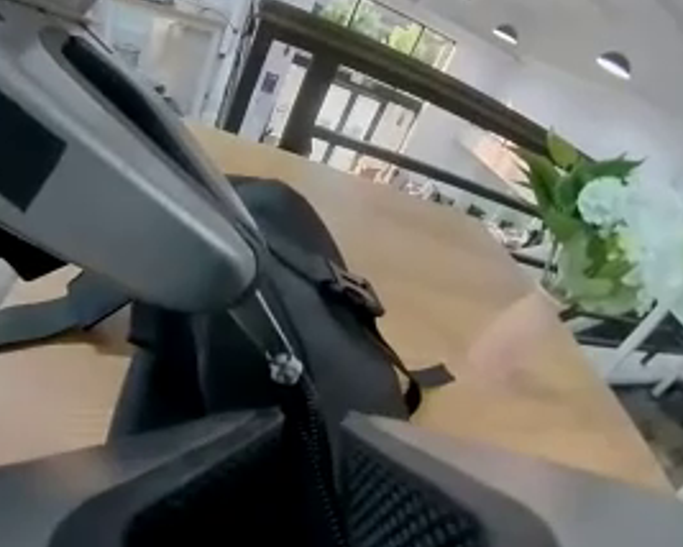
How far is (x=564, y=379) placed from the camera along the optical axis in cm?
52.2

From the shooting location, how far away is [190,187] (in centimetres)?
8.5

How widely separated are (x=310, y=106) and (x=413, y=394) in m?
0.689

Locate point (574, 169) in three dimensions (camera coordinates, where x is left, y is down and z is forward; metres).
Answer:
(-0.236, -0.099, 0.350)

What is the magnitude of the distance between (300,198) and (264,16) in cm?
61.2

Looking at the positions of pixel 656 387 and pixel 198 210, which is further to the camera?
pixel 656 387

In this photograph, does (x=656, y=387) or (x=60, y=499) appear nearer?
(x=60, y=499)

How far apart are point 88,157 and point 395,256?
543 mm

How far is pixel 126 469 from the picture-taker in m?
0.064

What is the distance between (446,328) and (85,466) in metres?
0.473

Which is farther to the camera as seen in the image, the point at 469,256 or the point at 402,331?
the point at 469,256

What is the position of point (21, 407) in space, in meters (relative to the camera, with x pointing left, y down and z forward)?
(0.208, 0.096, 0.204)

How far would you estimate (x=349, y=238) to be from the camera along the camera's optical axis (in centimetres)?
57.1

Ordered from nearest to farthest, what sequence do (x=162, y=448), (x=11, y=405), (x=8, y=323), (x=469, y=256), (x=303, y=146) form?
(x=162, y=448) < (x=11, y=405) < (x=8, y=323) < (x=469, y=256) < (x=303, y=146)

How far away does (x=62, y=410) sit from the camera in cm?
21.8

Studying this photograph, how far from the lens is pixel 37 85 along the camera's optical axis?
0.180 feet

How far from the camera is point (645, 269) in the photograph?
26.9 centimetres

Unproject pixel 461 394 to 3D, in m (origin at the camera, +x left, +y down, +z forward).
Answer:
(-0.131, 0.134, 0.412)

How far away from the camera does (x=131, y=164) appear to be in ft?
0.226

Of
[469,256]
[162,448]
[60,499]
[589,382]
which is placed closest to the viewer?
[60,499]

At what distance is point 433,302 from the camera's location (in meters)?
0.532

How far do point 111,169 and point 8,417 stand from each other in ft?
0.799

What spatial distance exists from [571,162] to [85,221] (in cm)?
42.9
